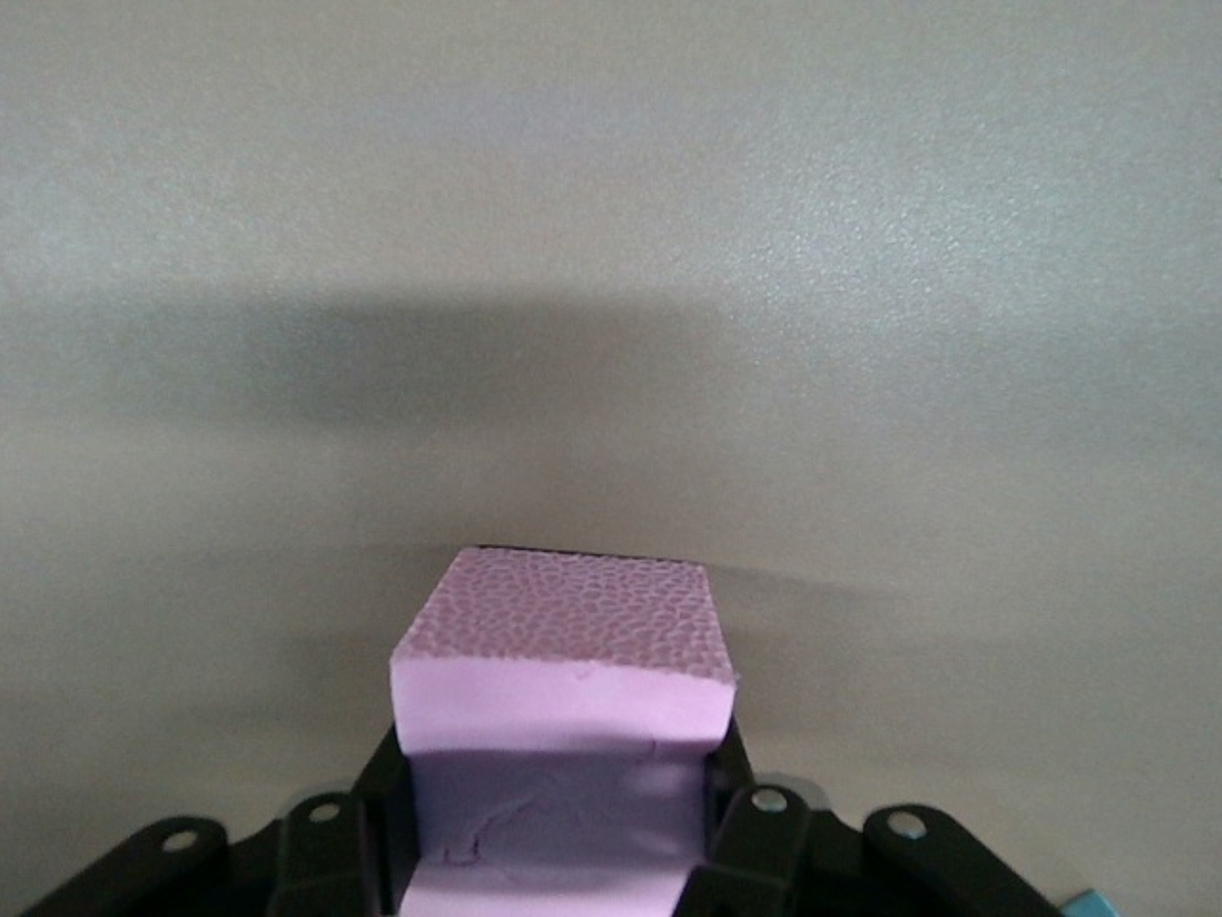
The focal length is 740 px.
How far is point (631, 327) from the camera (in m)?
0.172
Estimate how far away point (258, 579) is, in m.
0.190
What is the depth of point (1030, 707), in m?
0.186
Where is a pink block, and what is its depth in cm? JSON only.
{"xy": [562, 682], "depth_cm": 12.4}
